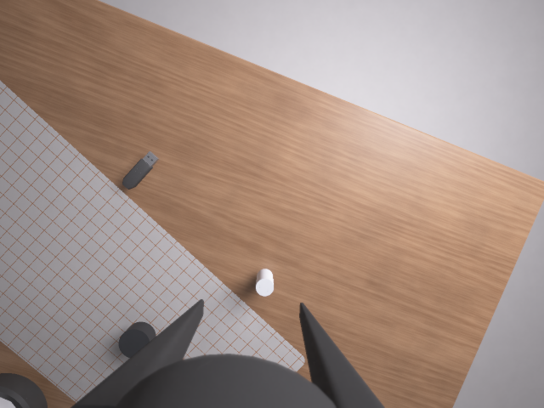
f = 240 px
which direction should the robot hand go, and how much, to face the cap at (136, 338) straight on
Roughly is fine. 14 cm left, 9 cm down
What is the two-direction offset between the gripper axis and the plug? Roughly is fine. 13 cm left, 10 cm up
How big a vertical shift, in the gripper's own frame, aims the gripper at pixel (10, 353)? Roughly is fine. 11 cm down
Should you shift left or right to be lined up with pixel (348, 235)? Right
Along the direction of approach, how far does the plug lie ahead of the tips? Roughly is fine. 11 cm
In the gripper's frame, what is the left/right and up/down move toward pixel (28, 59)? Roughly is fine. 25 cm left, 22 cm up
